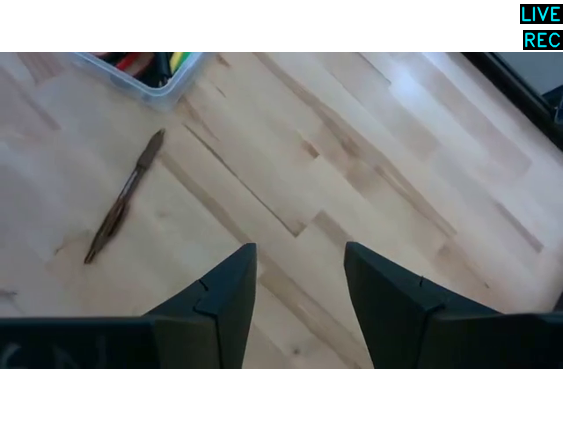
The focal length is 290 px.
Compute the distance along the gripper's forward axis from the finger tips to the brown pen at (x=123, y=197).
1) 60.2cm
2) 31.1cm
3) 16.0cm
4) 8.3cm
3
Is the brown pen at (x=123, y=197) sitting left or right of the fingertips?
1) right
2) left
2
